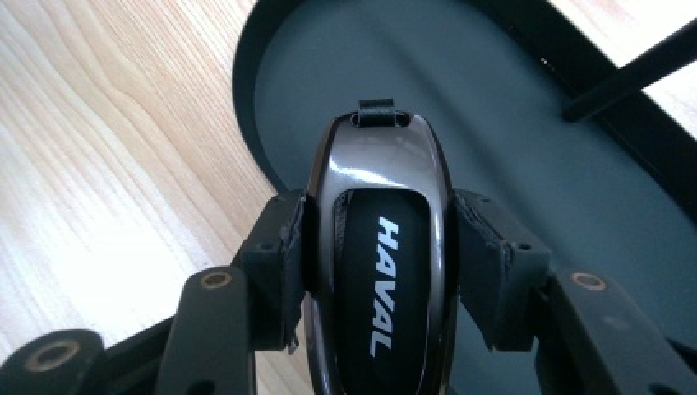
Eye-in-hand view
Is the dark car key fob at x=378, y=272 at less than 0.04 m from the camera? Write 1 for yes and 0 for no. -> 0
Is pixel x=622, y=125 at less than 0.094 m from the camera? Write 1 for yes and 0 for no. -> 0
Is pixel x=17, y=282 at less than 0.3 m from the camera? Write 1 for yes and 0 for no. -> 1
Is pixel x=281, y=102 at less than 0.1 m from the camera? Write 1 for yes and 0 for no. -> 0
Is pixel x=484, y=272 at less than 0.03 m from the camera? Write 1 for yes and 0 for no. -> 0
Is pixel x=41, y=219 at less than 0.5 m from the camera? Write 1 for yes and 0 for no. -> 1
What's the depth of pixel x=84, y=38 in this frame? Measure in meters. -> Close to 0.217 m.
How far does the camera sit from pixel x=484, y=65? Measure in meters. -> About 0.195 m from the camera.
